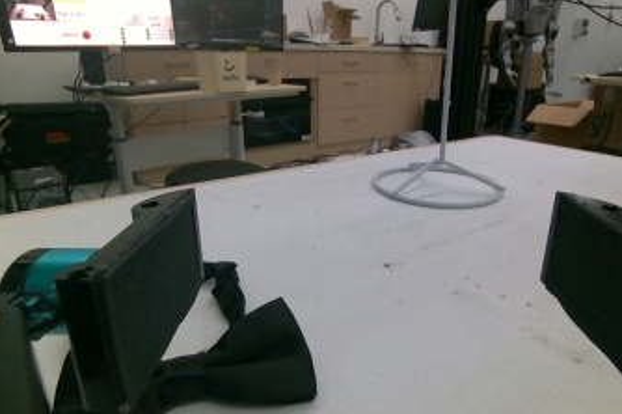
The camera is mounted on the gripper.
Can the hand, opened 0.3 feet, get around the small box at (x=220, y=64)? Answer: no
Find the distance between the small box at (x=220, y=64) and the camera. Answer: approximately 4.8 feet
